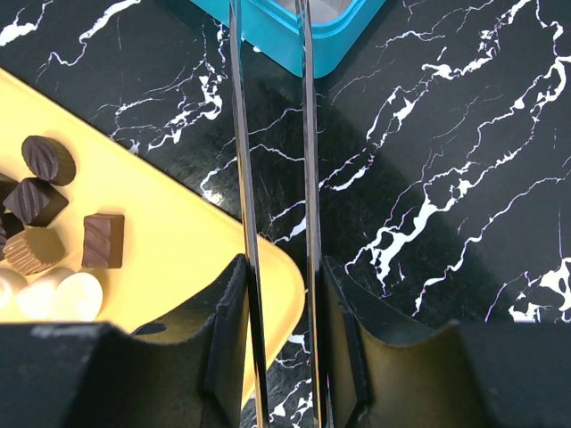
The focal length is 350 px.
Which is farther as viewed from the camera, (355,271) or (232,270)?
(355,271)

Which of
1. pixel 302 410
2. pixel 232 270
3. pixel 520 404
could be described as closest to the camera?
pixel 520 404

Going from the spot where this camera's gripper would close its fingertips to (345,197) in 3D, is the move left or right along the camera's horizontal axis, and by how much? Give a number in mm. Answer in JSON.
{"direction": "right", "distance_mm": 40}

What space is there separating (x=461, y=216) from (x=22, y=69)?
1.045ft

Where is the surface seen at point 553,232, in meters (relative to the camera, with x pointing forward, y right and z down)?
(0.235, 0.180, 0.010)

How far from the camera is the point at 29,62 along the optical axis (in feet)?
0.787

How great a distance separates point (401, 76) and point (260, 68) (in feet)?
0.319

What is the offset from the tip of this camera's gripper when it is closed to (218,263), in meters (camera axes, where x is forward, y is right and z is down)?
(0.082, -0.045, 0.011)

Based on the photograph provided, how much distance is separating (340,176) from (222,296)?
0.518 ft

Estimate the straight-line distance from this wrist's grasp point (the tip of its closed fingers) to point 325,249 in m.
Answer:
0.089

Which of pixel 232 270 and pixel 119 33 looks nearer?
pixel 232 270

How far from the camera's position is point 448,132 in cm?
23.7

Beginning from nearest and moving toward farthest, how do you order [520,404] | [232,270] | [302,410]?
1. [520,404]
2. [232,270]
3. [302,410]

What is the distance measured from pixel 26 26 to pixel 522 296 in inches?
15.28

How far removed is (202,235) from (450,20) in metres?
0.226

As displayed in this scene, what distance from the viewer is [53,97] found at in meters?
0.239

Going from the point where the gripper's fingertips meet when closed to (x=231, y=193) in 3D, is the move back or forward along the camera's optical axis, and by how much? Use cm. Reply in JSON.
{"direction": "forward", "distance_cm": 8.7}

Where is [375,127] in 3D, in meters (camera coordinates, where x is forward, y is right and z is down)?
(0.238, 0.059, -0.062)

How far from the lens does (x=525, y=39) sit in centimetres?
24.0

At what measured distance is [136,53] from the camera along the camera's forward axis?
9.45 inches

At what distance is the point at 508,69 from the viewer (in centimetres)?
23.9

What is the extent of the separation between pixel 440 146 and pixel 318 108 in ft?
0.285

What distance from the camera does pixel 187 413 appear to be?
0.055 metres

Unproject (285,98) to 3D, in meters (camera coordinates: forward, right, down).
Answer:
(0.239, -0.002, -0.082)

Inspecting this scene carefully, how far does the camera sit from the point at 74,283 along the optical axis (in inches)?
8.46

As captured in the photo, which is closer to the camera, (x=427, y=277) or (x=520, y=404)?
(x=520, y=404)

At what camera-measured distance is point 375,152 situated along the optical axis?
237mm
